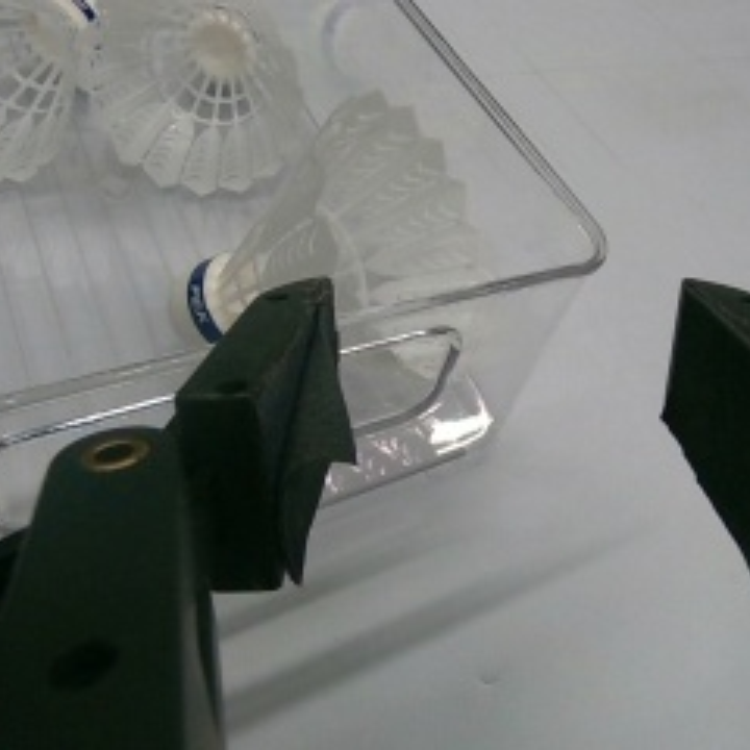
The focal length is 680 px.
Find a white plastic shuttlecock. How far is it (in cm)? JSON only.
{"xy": [192, 85], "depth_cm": 23.7}
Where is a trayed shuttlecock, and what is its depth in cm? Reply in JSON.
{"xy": [364, 226], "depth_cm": 16.7}
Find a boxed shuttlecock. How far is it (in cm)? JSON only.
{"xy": [98, 164], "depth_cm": 22.1}
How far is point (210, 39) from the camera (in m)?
0.236
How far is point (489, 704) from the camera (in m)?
0.154
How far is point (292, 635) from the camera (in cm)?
15.2
